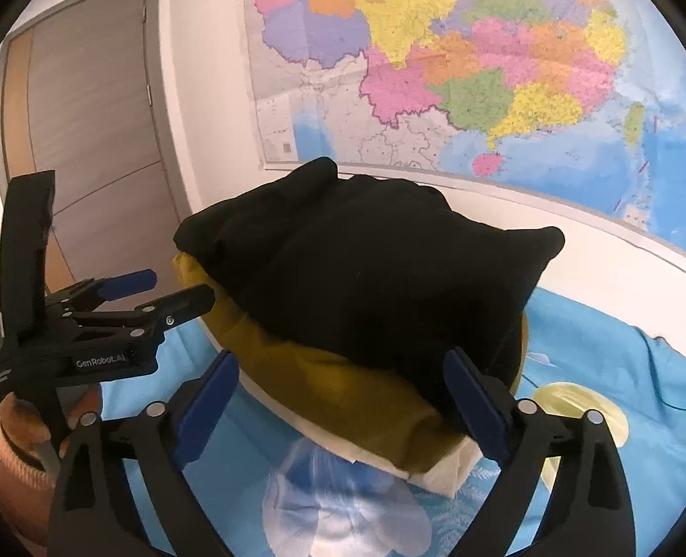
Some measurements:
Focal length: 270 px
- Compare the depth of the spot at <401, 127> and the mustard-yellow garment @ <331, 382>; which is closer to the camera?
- That would be the mustard-yellow garment @ <331, 382>.
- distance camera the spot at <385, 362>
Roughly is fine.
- Approximately 140 mm.
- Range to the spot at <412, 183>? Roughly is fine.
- Around 270 mm.
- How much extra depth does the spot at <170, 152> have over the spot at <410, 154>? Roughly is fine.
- Estimated 659 mm.
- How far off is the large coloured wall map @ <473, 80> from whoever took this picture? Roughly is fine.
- 212 mm, roughly.
